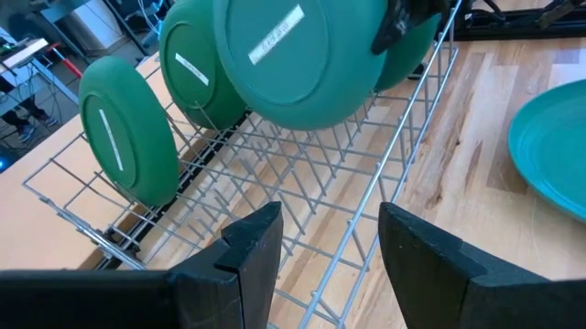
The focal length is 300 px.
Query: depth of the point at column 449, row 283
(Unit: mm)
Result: 62 millimetres.
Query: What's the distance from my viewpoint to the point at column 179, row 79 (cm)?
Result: 57.2 centimetres.
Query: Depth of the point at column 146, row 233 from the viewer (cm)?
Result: 54.0 centimetres.
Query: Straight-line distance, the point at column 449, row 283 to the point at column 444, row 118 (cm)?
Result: 48.8 centimetres.
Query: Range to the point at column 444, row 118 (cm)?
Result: 48.8 centimetres.
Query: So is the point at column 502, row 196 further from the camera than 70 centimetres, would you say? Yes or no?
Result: No.
